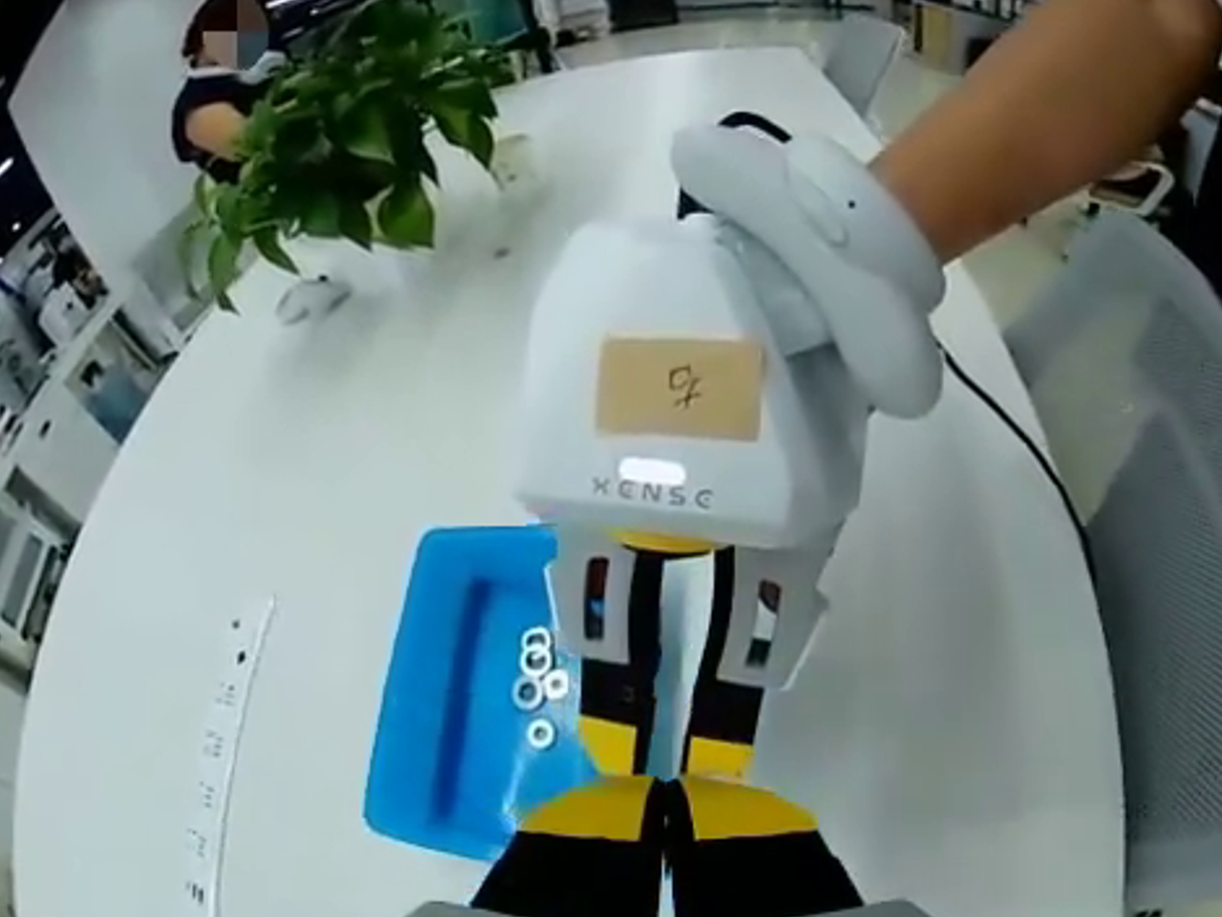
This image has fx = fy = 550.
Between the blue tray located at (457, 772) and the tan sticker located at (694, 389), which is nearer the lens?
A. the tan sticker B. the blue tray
A. the tan sticker
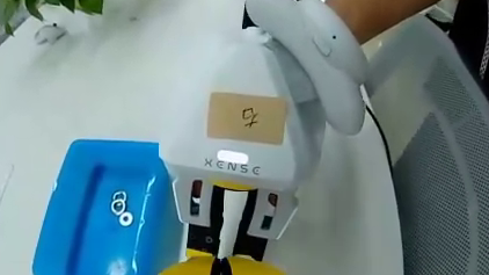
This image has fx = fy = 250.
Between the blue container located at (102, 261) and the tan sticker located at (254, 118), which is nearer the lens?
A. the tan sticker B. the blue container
A. the tan sticker
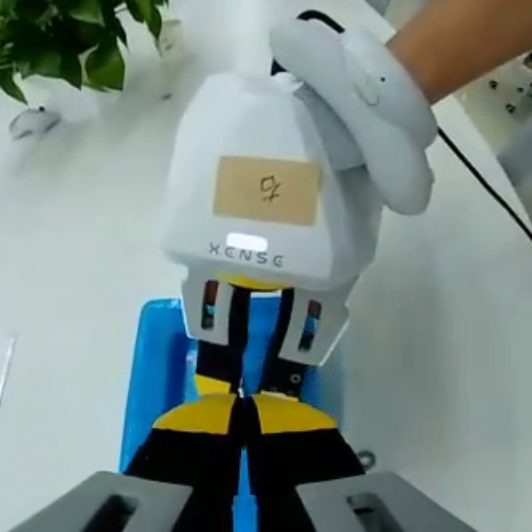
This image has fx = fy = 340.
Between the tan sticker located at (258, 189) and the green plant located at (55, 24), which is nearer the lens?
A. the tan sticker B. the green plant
A. the tan sticker
